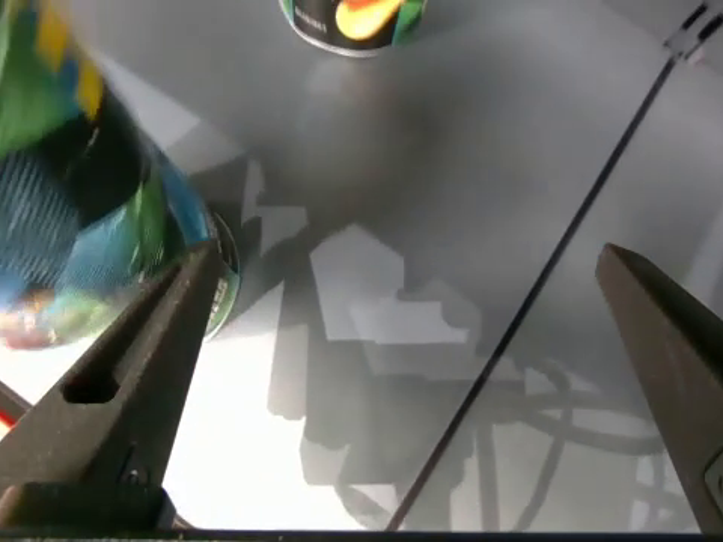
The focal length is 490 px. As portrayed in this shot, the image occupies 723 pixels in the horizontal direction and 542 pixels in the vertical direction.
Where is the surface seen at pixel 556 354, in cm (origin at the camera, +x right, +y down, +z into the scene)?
(8.4, 3.6, 20.8)

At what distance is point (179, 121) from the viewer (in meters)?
0.225

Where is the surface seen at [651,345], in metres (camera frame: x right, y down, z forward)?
(0.059, 0.015, 0.098)

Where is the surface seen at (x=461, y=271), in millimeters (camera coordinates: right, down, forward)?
(44, 0, 216)

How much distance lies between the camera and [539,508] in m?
0.189

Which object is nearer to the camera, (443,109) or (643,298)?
(643,298)

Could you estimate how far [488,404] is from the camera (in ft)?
0.657

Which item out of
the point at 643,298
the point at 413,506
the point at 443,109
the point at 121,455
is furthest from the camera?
the point at 443,109

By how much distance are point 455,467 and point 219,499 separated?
0.297 ft

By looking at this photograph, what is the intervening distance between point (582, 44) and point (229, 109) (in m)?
0.185

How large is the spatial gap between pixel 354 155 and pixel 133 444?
0.173 metres

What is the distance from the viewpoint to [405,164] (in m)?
0.229

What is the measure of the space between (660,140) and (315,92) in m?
0.175

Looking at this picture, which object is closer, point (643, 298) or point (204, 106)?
point (643, 298)

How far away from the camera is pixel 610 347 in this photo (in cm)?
21.1

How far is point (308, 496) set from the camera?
0.609 feet

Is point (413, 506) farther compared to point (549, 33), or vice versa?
point (549, 33)

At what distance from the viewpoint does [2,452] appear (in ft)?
0.226

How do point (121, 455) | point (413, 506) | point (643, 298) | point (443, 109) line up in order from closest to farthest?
point (121, 455) < point (643, 298) < point (413, 506) < point (443, 109)

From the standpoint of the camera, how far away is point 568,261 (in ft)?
0.726

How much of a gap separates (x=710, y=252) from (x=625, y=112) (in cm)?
8.1

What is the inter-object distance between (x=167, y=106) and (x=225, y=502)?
0.172 m

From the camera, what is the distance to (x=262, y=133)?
0.744 ft
